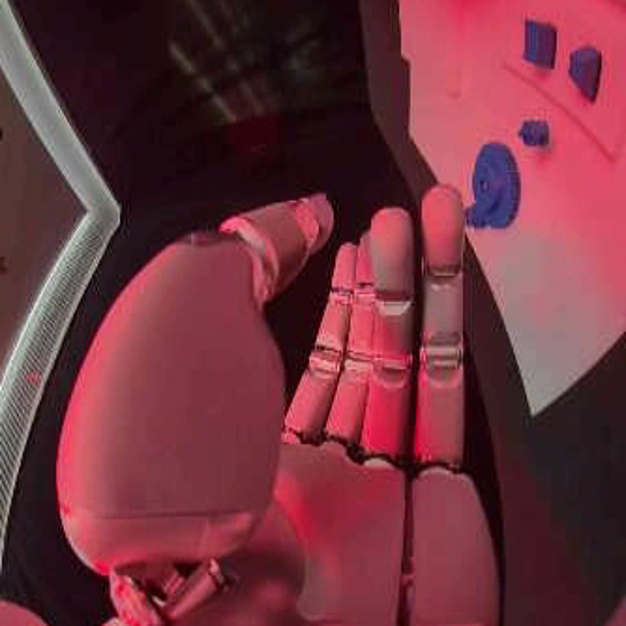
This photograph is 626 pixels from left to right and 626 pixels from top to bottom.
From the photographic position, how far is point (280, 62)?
0.917 metres

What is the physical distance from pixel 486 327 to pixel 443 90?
0.743 feet

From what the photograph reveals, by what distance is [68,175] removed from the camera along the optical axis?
0.984 meters

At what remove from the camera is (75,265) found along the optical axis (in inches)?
39.98

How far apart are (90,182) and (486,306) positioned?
191.7 centimetres

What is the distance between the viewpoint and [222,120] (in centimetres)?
108.6

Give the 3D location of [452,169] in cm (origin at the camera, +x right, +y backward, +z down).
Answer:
(18.3, -28.3, -14.1)

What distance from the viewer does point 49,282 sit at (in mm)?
874

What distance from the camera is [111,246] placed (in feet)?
3.846

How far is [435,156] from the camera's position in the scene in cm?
32.4

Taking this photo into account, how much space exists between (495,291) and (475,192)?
0.084 metres

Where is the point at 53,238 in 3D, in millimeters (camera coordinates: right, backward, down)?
(-1433, -912, -321)

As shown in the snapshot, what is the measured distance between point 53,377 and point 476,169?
65.41 inches

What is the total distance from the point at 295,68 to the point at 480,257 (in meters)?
1.094

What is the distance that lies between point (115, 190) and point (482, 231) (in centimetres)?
192.4

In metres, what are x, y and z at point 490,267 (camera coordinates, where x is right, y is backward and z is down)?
(0.189, -0.237, -0.035)

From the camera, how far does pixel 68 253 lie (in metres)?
0.979

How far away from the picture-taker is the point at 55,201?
0.921 metres
